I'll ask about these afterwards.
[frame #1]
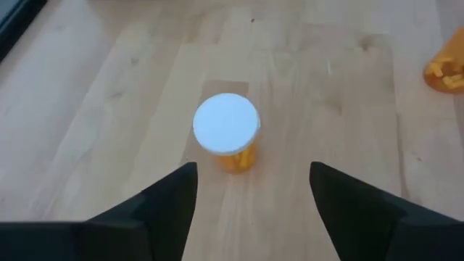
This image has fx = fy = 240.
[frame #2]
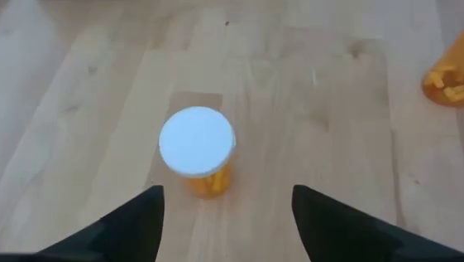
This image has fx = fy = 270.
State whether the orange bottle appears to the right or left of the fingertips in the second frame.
Right
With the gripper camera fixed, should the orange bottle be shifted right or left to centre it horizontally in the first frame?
Left
